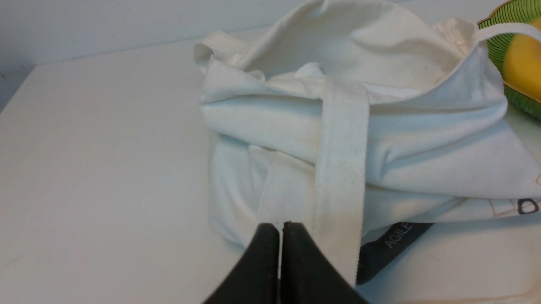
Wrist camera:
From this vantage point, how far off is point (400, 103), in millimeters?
204 millimeters
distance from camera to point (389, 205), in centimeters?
23.1 centimeters
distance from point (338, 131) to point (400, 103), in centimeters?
5.8 centimeters
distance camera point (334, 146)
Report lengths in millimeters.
164 millimeters
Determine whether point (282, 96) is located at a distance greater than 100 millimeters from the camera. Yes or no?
yes
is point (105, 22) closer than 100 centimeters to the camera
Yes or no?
yes
